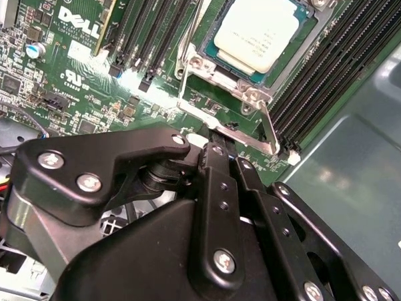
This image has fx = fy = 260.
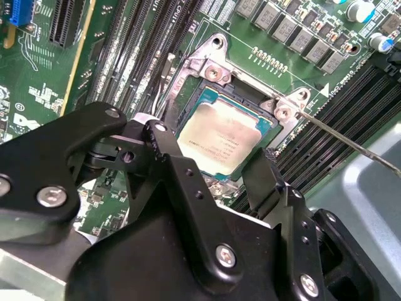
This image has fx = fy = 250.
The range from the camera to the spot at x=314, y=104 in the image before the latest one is 19.6 cm.
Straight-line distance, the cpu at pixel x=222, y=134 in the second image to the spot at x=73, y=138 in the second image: 8.5 cm.
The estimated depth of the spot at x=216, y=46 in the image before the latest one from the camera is 17.0 cm.
